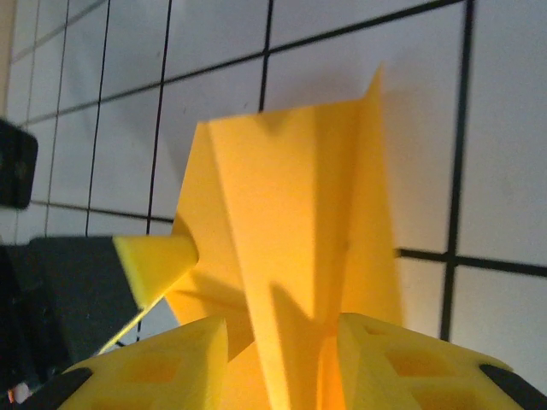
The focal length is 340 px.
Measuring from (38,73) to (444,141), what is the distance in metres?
0.488

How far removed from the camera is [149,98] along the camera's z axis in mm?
258

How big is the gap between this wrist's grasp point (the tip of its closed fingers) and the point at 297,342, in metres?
0.047

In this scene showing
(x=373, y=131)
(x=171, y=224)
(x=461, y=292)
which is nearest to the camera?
(x=461, y=292)

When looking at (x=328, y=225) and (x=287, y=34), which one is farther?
(x=287, y=34)

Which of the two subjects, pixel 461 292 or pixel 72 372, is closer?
pixel 72 372

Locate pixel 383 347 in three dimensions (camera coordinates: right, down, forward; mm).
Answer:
(23, 29, 70)

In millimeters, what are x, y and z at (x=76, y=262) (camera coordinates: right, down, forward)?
(-84, 23, 143)

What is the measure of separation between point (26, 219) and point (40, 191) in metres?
0.054

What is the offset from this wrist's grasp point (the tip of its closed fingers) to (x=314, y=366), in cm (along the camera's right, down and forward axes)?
(1.5, 3.1, 4.5)

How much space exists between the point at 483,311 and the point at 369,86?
100 millimetres

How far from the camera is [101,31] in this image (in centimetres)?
31.9

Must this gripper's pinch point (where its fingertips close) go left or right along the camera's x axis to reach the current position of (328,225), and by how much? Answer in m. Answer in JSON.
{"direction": "right", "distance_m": 0.021}

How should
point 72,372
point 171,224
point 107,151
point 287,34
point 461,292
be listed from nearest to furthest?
point 72,372
point 461,292
point 287,34
point 171,224
point 107,151

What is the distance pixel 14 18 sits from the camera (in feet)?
1.655

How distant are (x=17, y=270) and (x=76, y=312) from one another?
32mm

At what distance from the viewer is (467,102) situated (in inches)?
4.89

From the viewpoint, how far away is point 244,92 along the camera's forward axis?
195 millimetres

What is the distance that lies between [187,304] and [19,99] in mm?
469

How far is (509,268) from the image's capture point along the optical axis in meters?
0.113

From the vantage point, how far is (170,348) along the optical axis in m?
0.072

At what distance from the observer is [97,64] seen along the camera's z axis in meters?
0.320

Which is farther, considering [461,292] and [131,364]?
[461,292]

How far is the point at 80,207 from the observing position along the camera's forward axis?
31.9 centimetres

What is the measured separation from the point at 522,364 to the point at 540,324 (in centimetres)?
1.5

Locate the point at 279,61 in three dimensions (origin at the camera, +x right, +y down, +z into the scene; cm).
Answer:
(0.4, -7.9, 18.1)

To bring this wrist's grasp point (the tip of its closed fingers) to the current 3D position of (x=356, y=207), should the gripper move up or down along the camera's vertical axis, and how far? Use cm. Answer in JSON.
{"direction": "up", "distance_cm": 3.5}
